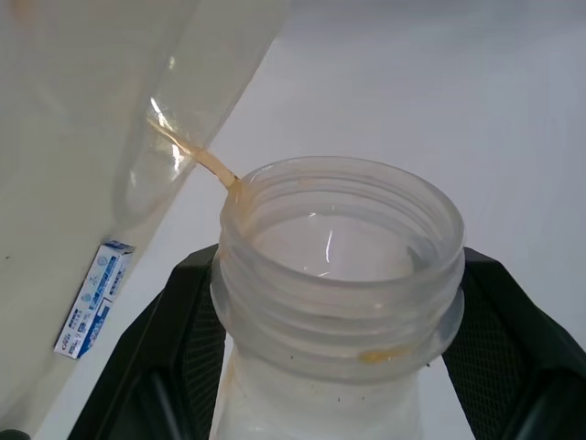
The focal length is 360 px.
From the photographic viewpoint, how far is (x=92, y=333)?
0.489 meters

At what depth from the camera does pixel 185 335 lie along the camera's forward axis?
6.2 centimetres

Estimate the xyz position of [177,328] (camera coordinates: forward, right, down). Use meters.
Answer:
(0.063, -0.019, 0.019)

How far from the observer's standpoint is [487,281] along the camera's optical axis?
7.1 cm

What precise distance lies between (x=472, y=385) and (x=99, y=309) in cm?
50.7

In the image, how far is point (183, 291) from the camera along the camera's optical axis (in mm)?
70

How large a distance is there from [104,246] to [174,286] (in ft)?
1.494

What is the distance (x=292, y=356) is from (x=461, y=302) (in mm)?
38

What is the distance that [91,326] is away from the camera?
1.573ft

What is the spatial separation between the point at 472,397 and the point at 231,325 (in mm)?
51

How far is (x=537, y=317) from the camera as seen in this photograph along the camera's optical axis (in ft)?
0.215

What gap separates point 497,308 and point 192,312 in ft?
0.185

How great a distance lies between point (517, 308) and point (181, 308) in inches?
2.46

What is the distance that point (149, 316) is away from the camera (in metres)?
0.068

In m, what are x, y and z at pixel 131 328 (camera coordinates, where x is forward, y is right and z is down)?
(0.066, -0.028, 0.020)

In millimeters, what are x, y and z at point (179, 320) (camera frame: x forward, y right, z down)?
(64, -19, 18)

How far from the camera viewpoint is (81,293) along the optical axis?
46.9 centimetres

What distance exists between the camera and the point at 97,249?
475 millimetres
